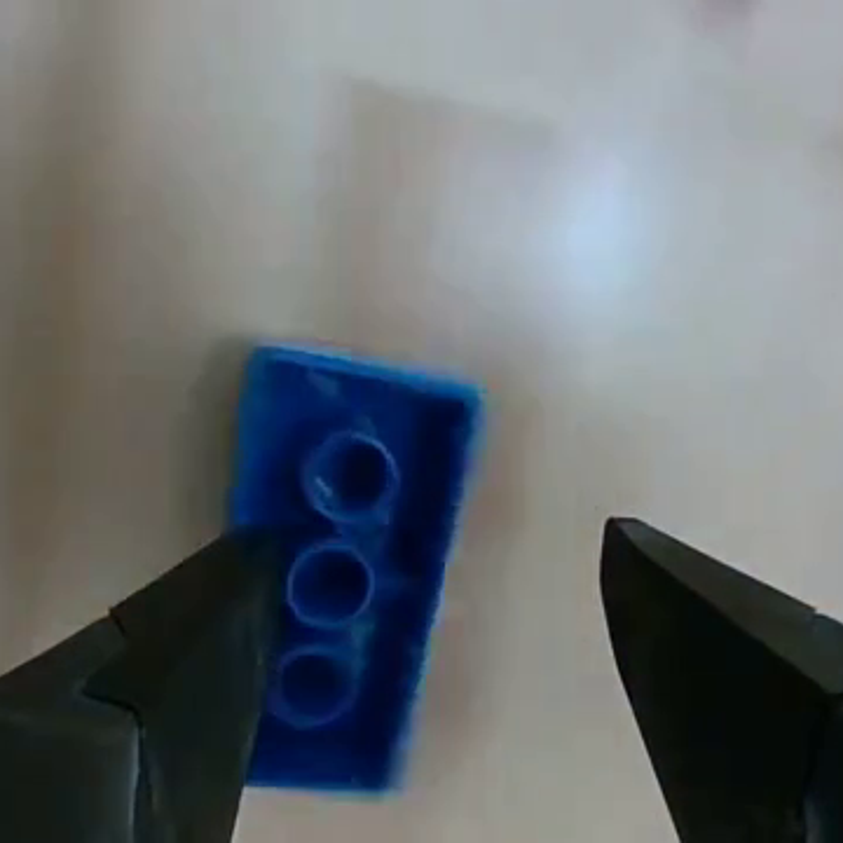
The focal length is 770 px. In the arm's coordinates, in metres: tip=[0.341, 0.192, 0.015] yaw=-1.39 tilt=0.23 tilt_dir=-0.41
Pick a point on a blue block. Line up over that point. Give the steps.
Blue block: pixel (345, 558)
Spot straight below the gripper: (431, 549)
Error right in the image ≈ -0.013 m
Error up in the image ≈ 0.000 m
Image right, in the arm's axes = (cos(yaw), sin(yaw)) = (cos(-1.39), sin(-1.39)) = (0.180, -0.984)
Image up, in the arm's axes = (-sin(yaw), cos(yaw)) = (0.984, 0.180)
Move = error right × image right + error up × image up = -0.013 × (0.180, -0.984) + 0.000 × (0.984, 0.180) = (-0.002, 0.013) m
New position = tip + move = (0.341, 0.192) + (-0.002, 0.013) = (0.339, 0.205) m
Distance to move = √((-0.002)² + 0.013²) = 0.013 m
Lined up already (within 0.02 m)? 0.013 < 0.02, so yes
